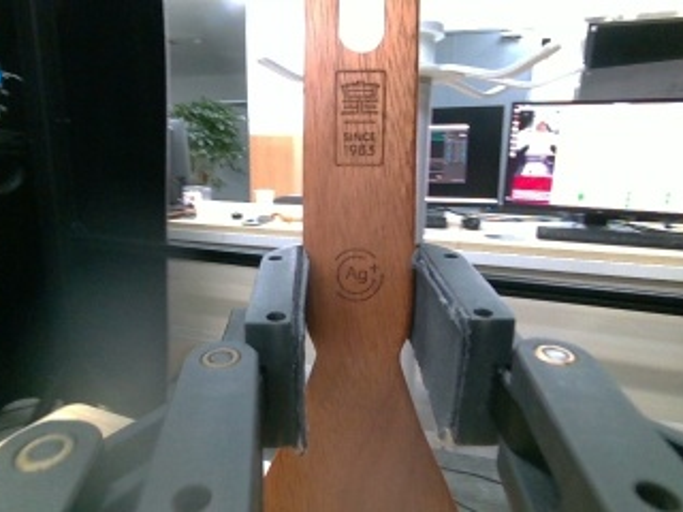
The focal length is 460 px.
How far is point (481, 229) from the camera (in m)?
1.595
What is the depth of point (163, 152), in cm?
131.5
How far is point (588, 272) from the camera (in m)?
1.263
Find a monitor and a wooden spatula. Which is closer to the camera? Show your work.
Monitor: pixel (615, 158), depth ≈ 149.1 cm
Wooden spatula: pixel (366, 182), depth ≈ 9.8 cm
Depths: 9.8 < 149.1
Closer: wooden spatula
